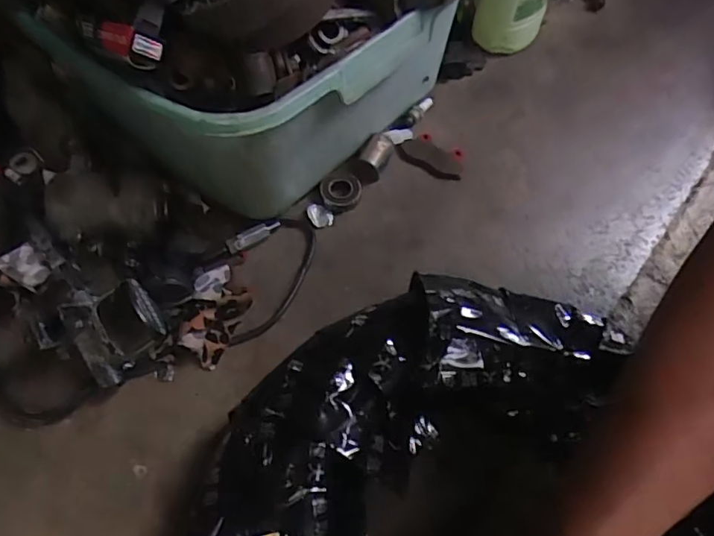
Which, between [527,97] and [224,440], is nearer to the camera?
[224,440]

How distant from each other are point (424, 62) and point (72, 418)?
44.7 cm

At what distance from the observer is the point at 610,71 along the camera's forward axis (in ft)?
2.273

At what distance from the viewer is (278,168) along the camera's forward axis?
474mm

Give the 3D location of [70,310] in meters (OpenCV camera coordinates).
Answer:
(-0.216, 0.032, 0.408)

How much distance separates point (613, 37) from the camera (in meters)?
0.728

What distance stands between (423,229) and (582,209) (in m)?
0.167

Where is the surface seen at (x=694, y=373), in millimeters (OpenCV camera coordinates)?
(160, 50, 260)

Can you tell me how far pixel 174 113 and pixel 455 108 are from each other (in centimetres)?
34.2

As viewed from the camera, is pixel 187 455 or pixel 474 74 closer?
pixel 187 455

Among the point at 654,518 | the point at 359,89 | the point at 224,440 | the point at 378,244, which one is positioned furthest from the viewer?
the point at 378,244

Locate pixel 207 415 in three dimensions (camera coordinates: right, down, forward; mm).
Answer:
(-121, 119, 439)

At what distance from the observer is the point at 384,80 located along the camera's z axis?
0.471 m

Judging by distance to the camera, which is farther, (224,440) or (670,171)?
(670,171)

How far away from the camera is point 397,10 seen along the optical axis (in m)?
0.457

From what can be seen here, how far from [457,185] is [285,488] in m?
0.359

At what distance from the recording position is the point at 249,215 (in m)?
0.524

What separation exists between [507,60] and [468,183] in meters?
0.225

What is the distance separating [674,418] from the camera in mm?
262

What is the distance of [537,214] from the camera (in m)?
0.555

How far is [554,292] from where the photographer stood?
50.9cm

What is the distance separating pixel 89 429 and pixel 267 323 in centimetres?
16.4

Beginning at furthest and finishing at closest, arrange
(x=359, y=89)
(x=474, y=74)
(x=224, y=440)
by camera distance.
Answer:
(x=474, y=74)
(x=359, y=89)
(x=224, y=440)
